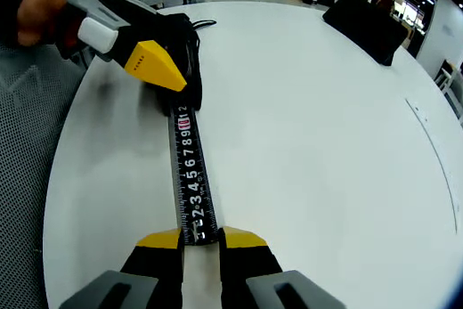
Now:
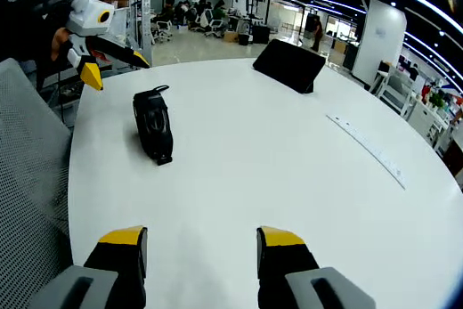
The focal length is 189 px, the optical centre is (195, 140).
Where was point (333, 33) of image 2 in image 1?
[399, 14]
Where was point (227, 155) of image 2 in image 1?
[289, 128]
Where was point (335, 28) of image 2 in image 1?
[401, 9]
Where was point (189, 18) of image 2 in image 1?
out of view
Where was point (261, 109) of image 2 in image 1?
[337, 71]
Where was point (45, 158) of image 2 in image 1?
[39, 110]
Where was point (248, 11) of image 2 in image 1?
out of view
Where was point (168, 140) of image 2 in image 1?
[199, 91]
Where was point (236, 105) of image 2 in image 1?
[306, 57]
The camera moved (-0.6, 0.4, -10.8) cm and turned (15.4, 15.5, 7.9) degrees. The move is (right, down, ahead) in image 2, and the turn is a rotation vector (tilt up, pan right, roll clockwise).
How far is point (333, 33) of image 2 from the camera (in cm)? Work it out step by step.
In image 1: (399, 14)
Lens distortion: too large to triangulate
Depth ~ 392.1 cm
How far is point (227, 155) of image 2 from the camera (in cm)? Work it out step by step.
In image 1: (289, 128)
Lens distortion: too large to triangulate
Depth ~ 29.6 cm
